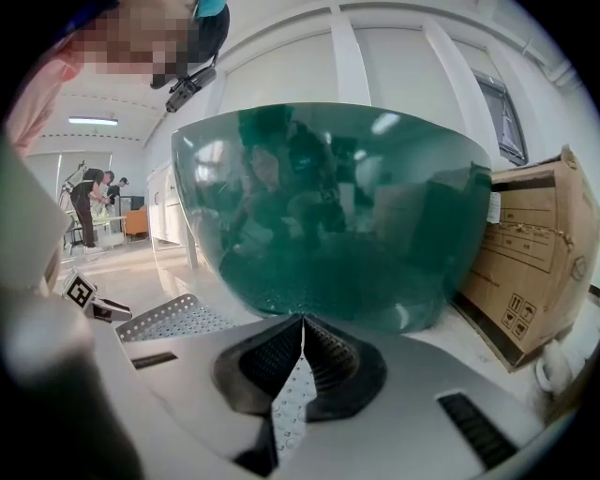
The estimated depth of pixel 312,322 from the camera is 9.4 centimeters.
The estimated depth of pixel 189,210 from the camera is 36.3 centimeters.
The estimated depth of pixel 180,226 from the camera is 78.2 centimeters.
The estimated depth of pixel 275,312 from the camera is 40.2 centimeters.
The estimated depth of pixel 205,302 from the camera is 47.0 centimeters.
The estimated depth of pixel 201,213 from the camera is 34.3 centimeters.
